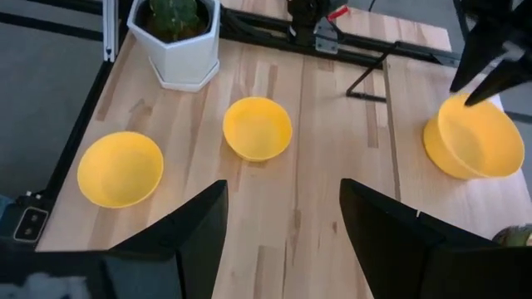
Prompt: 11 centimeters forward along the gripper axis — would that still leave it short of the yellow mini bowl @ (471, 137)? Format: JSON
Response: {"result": true}

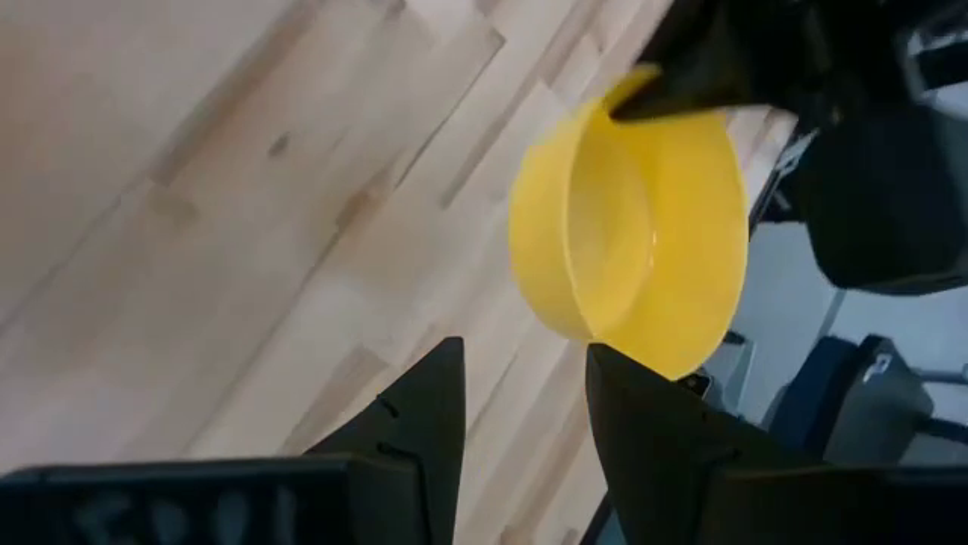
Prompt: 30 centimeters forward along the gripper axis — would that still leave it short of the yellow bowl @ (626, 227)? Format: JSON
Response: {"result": false}

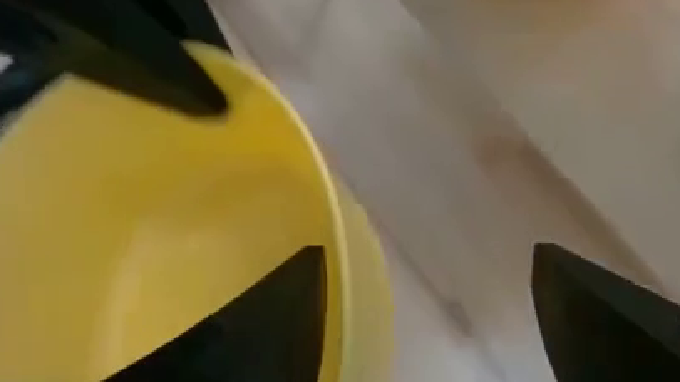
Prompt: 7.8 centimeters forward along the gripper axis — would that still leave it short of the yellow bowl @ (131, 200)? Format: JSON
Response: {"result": false}

